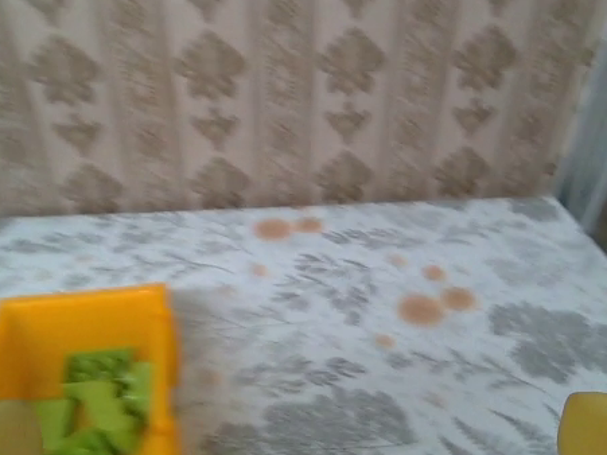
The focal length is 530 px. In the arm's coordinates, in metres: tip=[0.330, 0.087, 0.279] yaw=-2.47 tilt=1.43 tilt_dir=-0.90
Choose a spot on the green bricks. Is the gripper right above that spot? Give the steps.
Green bricks: pixel (94, 451)
Spot straight below the gripper: below the picture
Gap right in the picture: about -0.133 m
Gap up in the picture: about 0.143 m
Picture right, in the arm's axes = (cos(yaw), sin(yaw)) = (cos(-2.47), sin(-2.47)) = (-0.783, -0.622)
Picture up, in the arm's axes = (-sin(yaw), cos(yaw)) = (0.622, -0.783)
Move = gap right * picture right + gap up * picture up = -0.133 * (-0.783, -0.622) + 0.143 * (0.622, -0.783) = (0.193, -0.029) m
Target = tip + move = (0.330, 0.087) + (0.193, -0.029) = (0.523, 0.058) m
Length of the move = sqrt(0.193^2 + (-0.029)^2) = 0.195 m
Lined up (within 0.02 m)? 0.195 >= 0.02, so no
